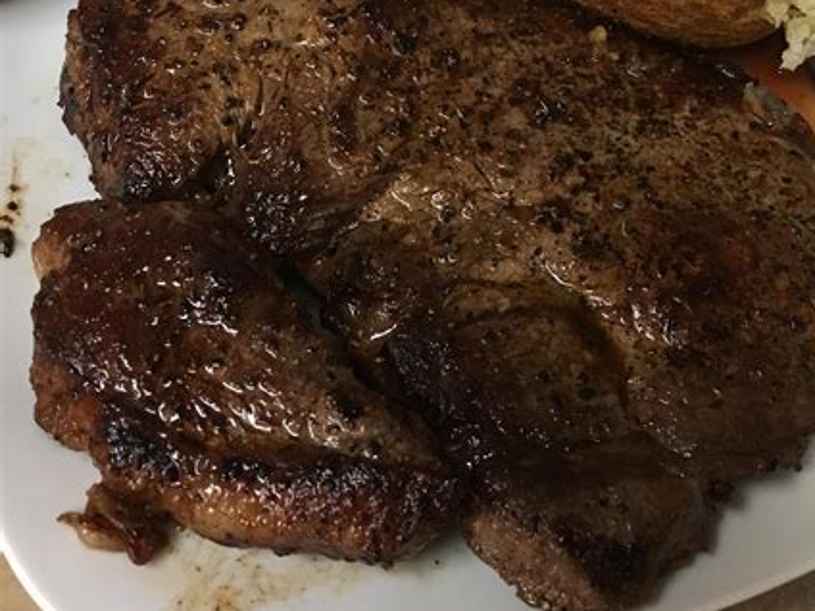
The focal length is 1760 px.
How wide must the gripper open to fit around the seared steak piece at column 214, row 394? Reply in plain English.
My estimate is 0.067m.
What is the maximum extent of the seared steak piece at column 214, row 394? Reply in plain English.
Approximately 0.103m.
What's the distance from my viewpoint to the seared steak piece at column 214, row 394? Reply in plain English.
Estimated at 0.378m.
